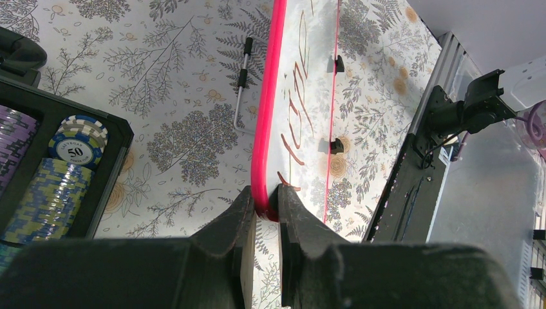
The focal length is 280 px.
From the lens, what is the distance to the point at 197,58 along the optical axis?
369mm

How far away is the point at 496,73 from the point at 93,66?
625 mm

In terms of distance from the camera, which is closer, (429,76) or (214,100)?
(214,100)

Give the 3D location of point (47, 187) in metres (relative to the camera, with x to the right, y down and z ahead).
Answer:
(-0.179, 0.023, 0.215)

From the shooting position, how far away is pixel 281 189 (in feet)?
0.42

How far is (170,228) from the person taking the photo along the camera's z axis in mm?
315

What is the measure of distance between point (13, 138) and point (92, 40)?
15.4 centimetres

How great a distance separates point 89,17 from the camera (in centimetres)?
31.5

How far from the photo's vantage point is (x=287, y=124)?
0.16 metres

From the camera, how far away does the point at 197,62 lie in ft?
1.21

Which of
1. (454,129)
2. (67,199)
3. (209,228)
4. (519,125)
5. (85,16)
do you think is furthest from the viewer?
(519,125)

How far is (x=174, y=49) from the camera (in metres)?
0.36

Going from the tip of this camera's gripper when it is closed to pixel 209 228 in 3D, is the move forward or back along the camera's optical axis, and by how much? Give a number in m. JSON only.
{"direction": "back", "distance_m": 0.064}

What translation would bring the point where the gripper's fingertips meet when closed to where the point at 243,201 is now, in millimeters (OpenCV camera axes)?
(-10, -1, -38)

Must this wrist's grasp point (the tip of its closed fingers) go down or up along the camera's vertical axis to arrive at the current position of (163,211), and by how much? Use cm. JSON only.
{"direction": "down", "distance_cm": 4.3}

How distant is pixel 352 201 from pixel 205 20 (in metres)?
0.35

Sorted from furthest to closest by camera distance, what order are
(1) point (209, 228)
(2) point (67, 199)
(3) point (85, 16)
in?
(3) point (85, 16) → (2) point (67, 199) → (1) point (209, 228)

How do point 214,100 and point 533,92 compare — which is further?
point 533,92

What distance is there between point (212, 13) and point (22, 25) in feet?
0.70

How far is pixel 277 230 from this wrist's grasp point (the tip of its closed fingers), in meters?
0.24

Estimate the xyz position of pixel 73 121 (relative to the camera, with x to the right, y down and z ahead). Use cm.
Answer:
(-17.7, -3.1, 24.0)

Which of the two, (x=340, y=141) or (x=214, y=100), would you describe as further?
(x=340, y=141)

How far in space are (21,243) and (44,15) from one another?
0.24 meters

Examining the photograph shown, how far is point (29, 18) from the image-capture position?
0.942 ft

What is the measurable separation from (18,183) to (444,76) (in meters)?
0.80

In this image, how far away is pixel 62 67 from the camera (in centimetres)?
29.2

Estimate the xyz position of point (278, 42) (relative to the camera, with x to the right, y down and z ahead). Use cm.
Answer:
(0.2, -5.5, 13.2)
